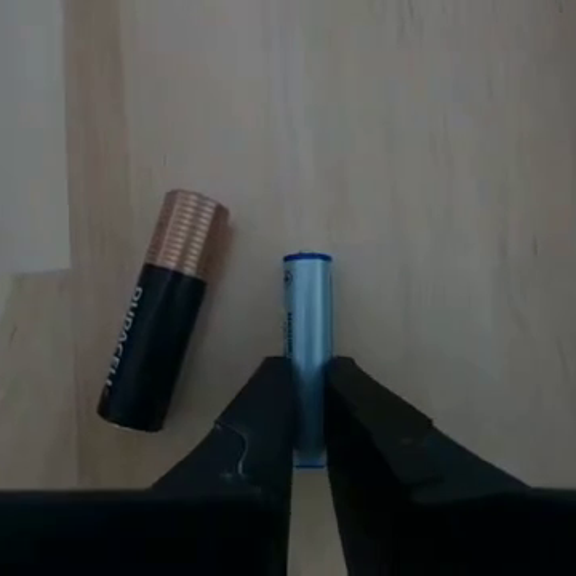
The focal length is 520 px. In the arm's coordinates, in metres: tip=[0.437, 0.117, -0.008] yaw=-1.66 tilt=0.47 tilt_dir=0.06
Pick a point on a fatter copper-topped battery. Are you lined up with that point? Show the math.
Fatter copper-topped battery: pixel (186, 245)
Spot straight below the gripper: (304, 379)
Offset right in the picture ≈ -0.023 m
Offset up in the picture ≈ 0.027 m
Picture right, in the arm's axes = (cos(yaw), sin(yaw)) = (cos(-1.66), sin(-1.66)) = (-0.089, -0.996)
Picture up, in the arm's axes = (-sin(yaw), cos(yaw)) = (0.996, -0.089)
Move = offset right * picture right + offset up * picture up = -0.023 * (-0.089, -0.996) + 0.027 * (0.996, -0.089) = (0.029, 0.021) m
Goal = tip + move = (0.437, 0.117) + (0.029, 0.021) = (0.466, 0.138) m
Distance to move = sqrt(0.029^2 + 0.021^2) = 0.036 m
Lined up (within 0.02 m)? 0.036 >= 0.02, so no
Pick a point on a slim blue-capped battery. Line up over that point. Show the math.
Slim blue-capped battery: pixel (306, 264)
Spot straight below the gripper: (304, 379)
Offset right in the picture ≈ 0.001 m
Offset up in the picture ≈ 0.023 m
Picture right, in the arm's axes = (cos(yaw), sin(yaw)) = (cos(-1.66), sin(-1.66)) = (-0.089, -0.996)
Picture up, in the arm's axes = (-sin(yaw), cos(yaw)) = (0.996, -0.089)
Move = offset right * picture right + offset up * picture up = 0.001 * (-0.089, -0.996) + 0.023 * (0.996, -0.089) = (0.023, -0.003) m
Goal = tip + move = (0.437, 0.117) + (0.023, -0.003) = (0.460, 0.114) m
Distance to move = sqrt(0.023^2 + (-0.003)^2) = 0.023 m
Lined up to begin with (within 0.02 m)? 0.023 >= 0.02, so no
